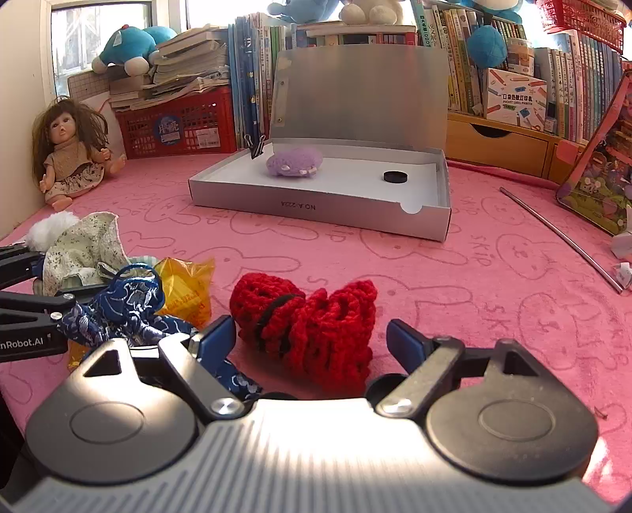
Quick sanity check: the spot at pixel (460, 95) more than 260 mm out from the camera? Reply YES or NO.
YES.

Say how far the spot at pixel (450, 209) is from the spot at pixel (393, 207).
Around 5.2 cm.

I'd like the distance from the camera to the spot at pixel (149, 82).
Around 54.4 cm.

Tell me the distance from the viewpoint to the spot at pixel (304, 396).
Around 14.2 cm.

